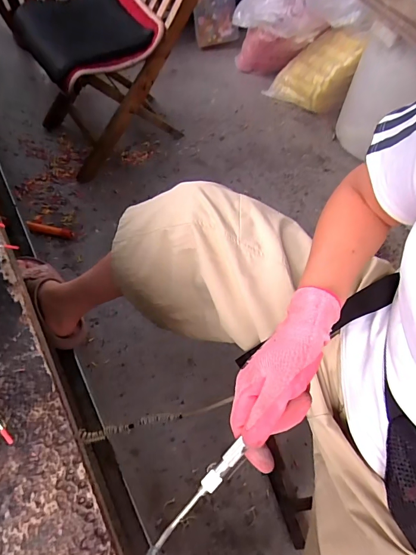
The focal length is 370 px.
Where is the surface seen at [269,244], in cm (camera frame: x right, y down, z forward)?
(8.7, -4.7, 52.8)

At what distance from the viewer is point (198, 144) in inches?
52.10

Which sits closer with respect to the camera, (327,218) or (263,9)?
(327,218)

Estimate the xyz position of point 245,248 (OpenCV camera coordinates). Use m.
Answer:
(0.054, -0.042, 0.535)

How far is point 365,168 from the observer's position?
42.8 cm

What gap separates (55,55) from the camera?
93.3 centimetres

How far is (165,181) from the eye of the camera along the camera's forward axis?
1.235 meters

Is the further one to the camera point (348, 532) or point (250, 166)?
point (250, 166)

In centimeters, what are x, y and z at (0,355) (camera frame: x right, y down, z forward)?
(-21.6, 8.1, 38.3)

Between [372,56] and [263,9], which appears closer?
[372,56]

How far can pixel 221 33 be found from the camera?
60.36 inches

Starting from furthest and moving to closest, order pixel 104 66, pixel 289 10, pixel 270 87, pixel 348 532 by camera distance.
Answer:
pixel 270 87 > pixel 289 10 > pixel 104 66 > pixel 348 532

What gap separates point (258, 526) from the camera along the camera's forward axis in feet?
2.608

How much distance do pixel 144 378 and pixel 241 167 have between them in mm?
799

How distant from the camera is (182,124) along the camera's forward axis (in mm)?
1369

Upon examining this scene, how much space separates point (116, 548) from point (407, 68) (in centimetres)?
122.0

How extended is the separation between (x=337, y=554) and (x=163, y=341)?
0.642 meters

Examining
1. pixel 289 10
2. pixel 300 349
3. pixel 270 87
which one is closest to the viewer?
pixel 300 349

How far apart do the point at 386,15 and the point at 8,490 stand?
4.237 feet

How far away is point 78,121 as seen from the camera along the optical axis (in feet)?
4.181

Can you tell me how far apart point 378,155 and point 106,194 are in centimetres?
97.7

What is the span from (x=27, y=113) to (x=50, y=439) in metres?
1.345

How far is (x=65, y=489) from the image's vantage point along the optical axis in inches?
12.84
